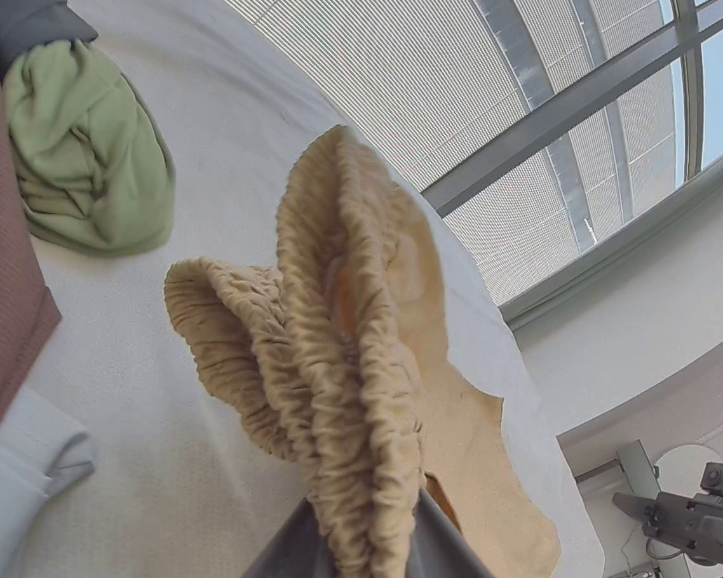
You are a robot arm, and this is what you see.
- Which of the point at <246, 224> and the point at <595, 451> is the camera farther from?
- the point at <595, 451>
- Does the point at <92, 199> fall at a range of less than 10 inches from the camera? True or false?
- true
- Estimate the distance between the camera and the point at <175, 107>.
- 9.7 inches
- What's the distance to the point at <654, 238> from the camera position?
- 64.1 inches
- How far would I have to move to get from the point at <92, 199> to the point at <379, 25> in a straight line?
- 46.9 inches
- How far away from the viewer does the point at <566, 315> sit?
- 74.6 inches
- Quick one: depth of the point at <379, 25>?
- 37.0 inches
